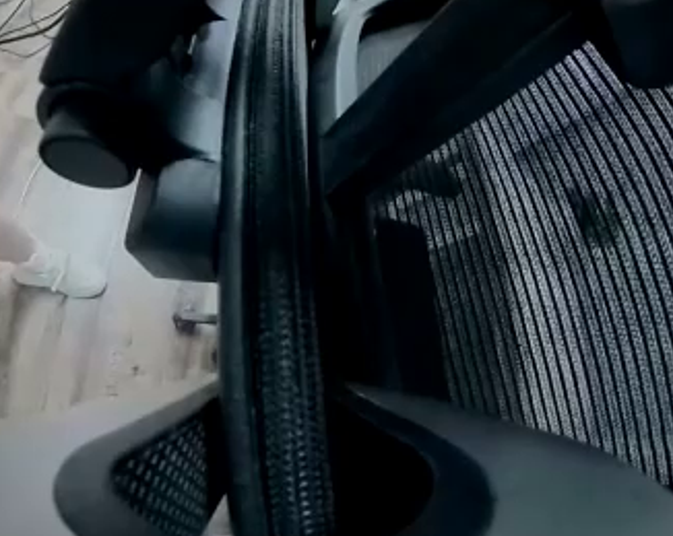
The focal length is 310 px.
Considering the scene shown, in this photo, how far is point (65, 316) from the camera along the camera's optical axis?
0.689 m

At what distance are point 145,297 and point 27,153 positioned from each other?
623 mm

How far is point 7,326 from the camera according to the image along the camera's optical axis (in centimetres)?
57.3

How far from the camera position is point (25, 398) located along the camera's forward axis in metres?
0.574

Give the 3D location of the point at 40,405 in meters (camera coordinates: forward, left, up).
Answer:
(0.597, 0.772, -0.408)

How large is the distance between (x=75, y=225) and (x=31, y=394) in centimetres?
51.3

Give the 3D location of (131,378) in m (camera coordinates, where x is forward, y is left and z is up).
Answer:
(0.784, 0.587, -0.345)

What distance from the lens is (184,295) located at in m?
0.946

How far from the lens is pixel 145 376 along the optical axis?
814mm

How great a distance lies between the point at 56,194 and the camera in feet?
2.341

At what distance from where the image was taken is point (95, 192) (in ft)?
2.630

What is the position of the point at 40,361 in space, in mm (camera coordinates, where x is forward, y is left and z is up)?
(622, 789, -291)

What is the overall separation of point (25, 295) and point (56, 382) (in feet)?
0.852

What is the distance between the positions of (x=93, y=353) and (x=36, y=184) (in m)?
0.558

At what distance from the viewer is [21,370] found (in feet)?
1.908

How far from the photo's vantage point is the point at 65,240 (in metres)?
0.719
